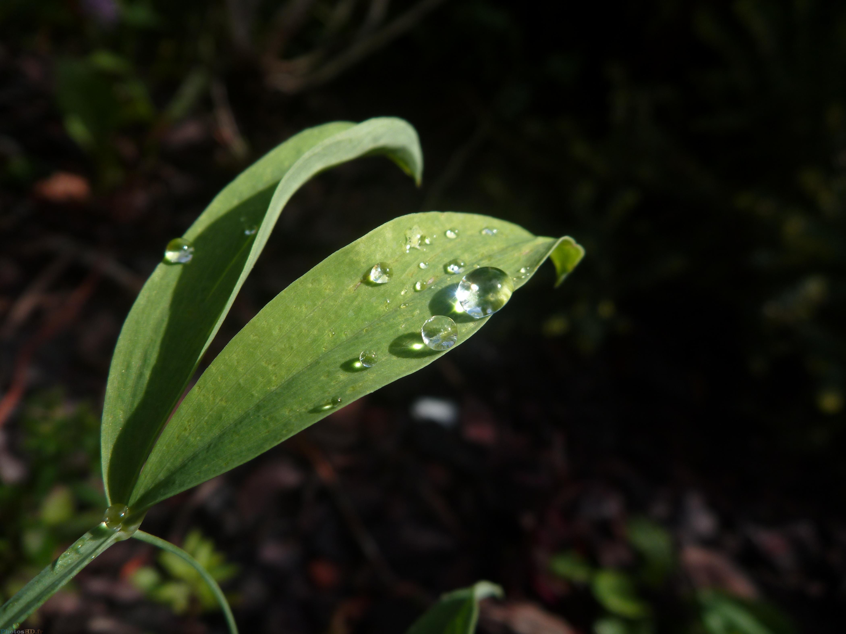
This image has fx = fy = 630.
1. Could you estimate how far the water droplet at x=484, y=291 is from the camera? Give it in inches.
2.6
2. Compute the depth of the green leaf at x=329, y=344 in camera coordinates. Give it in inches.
2.5
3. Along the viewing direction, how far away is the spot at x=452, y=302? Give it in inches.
2.5
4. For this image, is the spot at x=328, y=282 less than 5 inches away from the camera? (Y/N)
Y
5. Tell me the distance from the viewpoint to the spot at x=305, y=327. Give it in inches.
2.5
